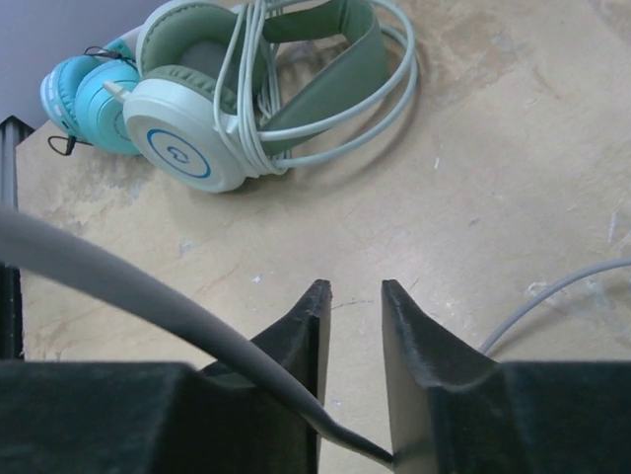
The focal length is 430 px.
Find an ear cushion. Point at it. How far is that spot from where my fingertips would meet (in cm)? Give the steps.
Where the fingertips would meet: at (355, 288), depth ~ 15.0 cm
Ear cushion: at (98, 109), depth ~ 36.4 cm
Forward = object depth - fingertip depth = 36.4 - 15.0 = 21.4 cm
Right of the fingertips ~ -22.3 cm
Down from the fingertips ~ -13.1 cm
Total distance = sqrt(forward**2 + right**2 + down**2) = sqrt(21.4**2 + (-22.3)**2 + (-13.1)**2) = 33.6 cm
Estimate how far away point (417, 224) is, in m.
0.28
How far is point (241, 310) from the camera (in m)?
0.30
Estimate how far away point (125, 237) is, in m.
0.39
